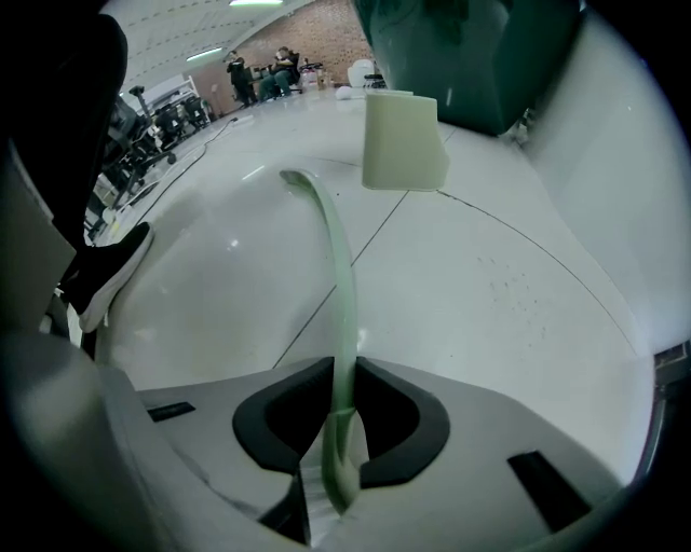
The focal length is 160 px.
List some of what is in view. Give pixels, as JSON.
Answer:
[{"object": "cleaning brush", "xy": [340, 268]}]

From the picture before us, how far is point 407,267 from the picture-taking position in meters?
0.155
